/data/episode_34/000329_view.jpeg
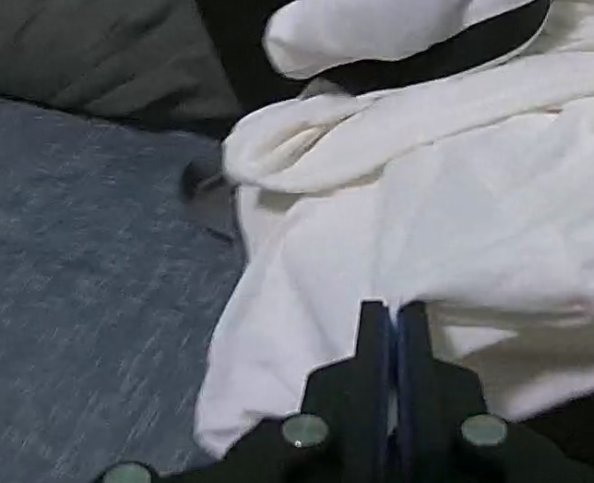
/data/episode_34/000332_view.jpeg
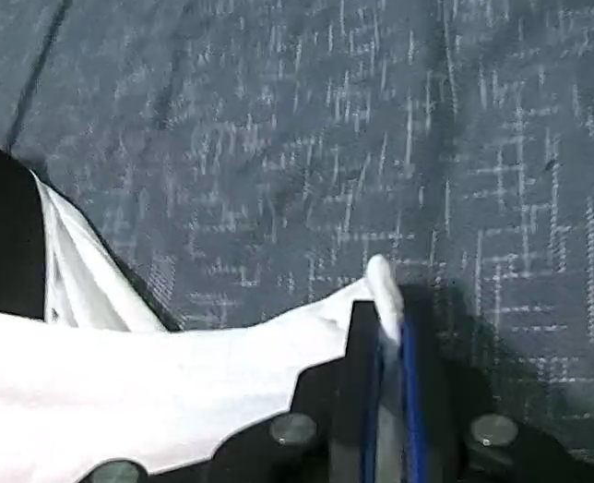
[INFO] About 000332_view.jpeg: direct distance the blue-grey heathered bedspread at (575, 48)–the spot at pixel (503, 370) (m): 0.09
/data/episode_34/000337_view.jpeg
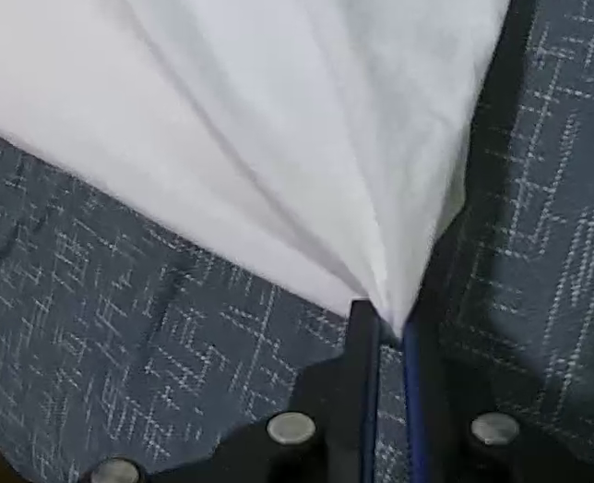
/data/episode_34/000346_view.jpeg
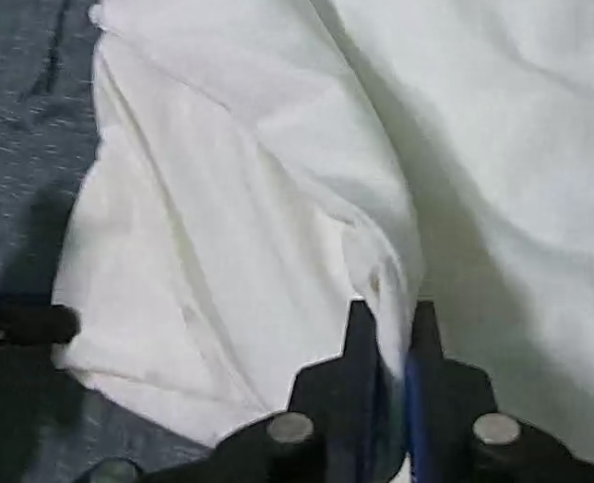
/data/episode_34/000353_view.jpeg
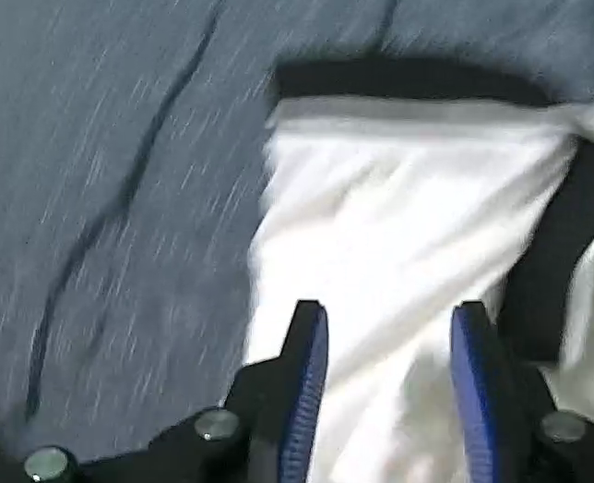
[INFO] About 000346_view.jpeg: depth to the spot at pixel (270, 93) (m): 0.18
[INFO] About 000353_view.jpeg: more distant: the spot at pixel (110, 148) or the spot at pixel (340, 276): spot at pixel (110, 148)
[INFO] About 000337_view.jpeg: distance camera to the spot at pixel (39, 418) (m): 0.18
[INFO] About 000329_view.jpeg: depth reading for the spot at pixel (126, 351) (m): 0.27
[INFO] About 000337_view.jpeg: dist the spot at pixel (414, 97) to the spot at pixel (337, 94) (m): 0.02
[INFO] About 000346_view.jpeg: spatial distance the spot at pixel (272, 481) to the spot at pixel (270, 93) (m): 0.13
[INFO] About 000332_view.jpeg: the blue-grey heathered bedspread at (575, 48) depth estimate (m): 0.14
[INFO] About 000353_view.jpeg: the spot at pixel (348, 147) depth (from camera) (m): 0.20
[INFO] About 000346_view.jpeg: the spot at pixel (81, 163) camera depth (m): 0.31
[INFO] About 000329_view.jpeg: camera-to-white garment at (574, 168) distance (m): 0.13
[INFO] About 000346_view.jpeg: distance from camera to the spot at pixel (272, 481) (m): 0.07
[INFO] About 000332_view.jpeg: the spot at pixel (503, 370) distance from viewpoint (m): 0.12
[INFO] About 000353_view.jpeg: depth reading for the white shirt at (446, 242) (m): 0.18
